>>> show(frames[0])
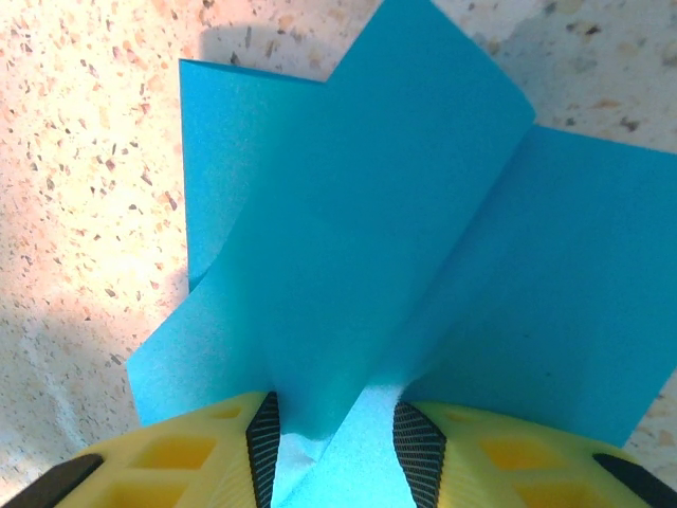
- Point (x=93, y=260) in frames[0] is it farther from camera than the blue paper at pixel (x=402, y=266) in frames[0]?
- yes
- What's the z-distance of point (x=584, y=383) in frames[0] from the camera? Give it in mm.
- 69 millimeters
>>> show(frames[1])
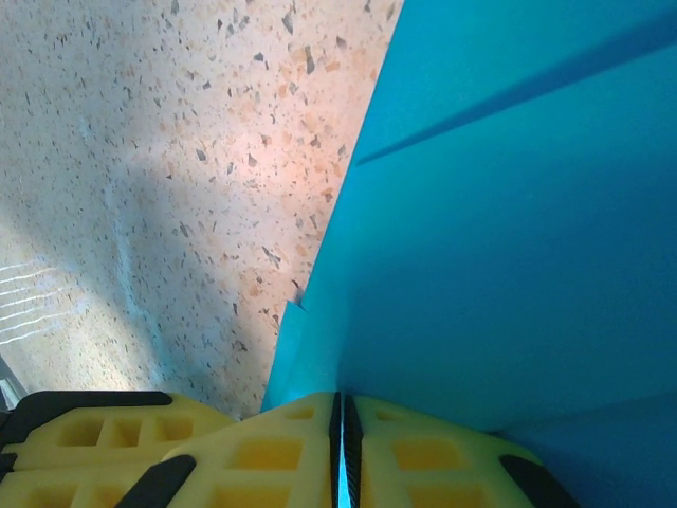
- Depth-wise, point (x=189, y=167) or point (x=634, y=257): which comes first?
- point (x=634, y=257)
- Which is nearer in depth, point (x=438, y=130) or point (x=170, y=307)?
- point (x=438, y=130)
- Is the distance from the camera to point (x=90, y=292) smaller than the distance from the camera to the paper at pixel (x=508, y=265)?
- no
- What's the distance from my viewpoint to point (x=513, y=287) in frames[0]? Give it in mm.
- 68 millimeters
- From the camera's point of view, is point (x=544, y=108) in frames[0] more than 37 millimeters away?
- yes
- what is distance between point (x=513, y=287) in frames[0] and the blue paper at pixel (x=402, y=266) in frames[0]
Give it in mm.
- 18 millimeters
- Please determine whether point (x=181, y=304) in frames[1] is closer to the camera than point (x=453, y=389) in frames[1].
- no
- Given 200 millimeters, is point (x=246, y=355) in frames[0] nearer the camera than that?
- yes
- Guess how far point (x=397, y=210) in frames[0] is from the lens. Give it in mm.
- 69 millimeters
